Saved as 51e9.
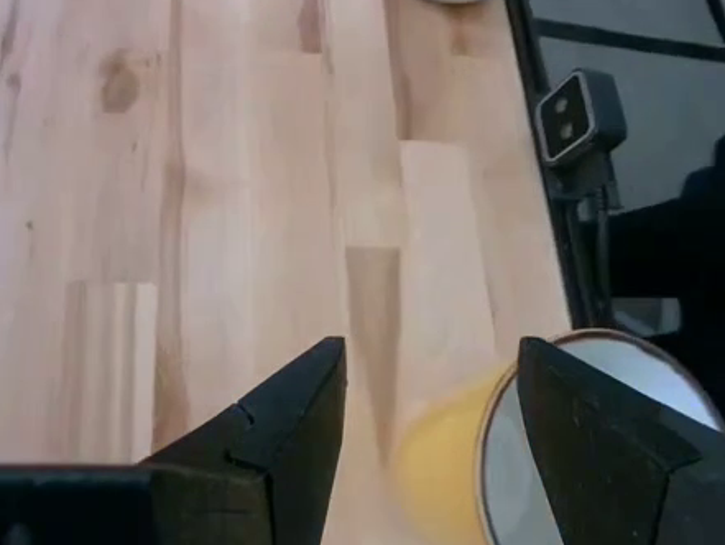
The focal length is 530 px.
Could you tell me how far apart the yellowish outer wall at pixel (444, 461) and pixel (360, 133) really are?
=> approximately 20.3 centimeters
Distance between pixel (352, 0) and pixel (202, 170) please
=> approximately 16.0 centimeters
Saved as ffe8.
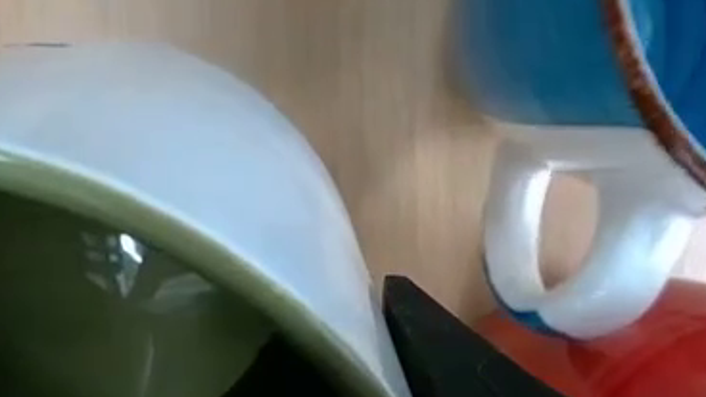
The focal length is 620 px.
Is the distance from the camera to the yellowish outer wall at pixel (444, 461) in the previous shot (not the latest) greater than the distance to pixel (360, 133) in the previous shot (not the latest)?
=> no
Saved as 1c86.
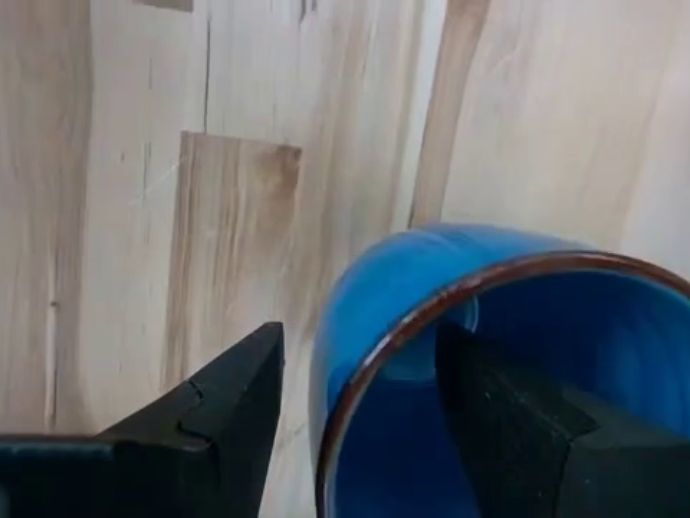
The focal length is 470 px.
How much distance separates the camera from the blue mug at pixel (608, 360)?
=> approximately 12.0 centimeters
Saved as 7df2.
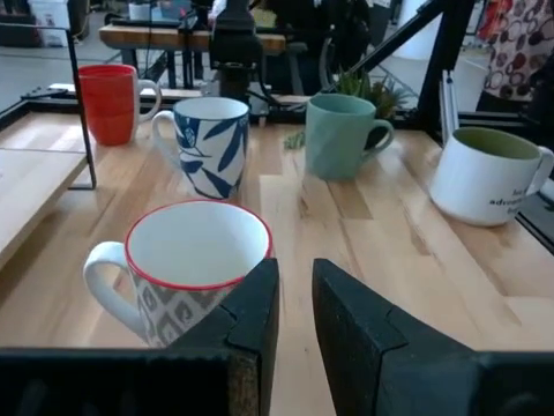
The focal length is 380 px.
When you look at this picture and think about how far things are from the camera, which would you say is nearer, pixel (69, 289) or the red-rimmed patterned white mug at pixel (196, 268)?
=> the red-rimmed patterned white mug at pixel (196, 268)
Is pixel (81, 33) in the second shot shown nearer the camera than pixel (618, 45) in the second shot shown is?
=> no
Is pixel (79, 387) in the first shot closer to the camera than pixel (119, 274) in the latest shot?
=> yes
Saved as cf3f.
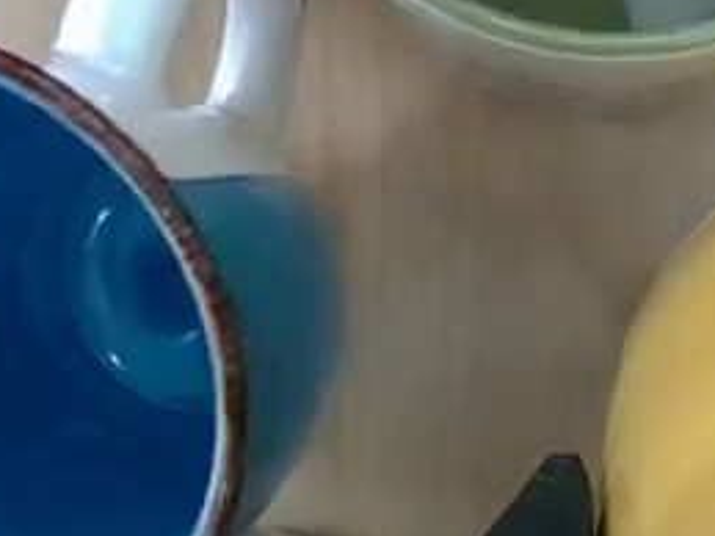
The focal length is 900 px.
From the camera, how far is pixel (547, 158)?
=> approximately 20.0 centimeters
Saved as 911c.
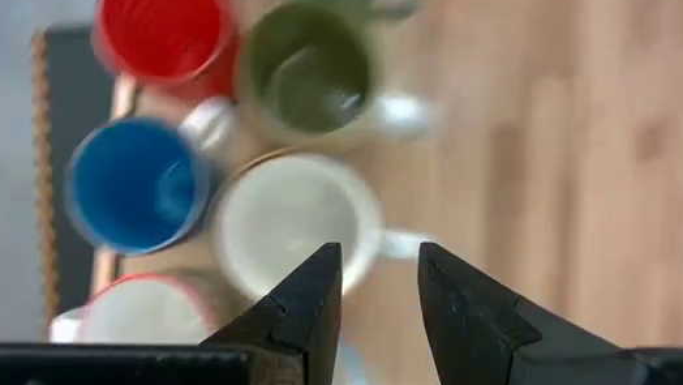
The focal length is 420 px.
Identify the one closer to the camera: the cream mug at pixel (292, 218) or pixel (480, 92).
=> the cream mug at pixel (292, 218)
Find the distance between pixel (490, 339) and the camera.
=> approximately 6.5 centimeters
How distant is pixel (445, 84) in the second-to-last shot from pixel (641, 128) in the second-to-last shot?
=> approximately 4.5 centimeters
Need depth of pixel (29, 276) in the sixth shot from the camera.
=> approximately 118.3 centimeters
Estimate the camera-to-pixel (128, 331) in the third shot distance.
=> approximately 17.5 centimeters
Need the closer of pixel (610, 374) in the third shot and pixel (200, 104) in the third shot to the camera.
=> pixel (610, 374) in the third shot
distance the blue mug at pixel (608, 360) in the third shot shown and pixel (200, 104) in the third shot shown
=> approximately 14.9 centimeters
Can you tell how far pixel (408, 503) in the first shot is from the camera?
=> approximately 24.2 centimeters
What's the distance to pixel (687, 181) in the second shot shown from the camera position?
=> approximately 9.6 centimeters
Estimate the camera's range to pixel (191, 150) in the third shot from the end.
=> approximately 40.2 centimeters
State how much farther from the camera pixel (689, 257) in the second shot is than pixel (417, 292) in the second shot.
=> approximately 10.8 centimeters
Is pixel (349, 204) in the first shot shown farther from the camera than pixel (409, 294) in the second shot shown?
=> yes
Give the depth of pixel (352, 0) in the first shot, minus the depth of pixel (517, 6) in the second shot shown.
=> 23.5 centimeters
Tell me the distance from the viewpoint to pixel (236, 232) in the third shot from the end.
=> approximately 24.2 centimeters
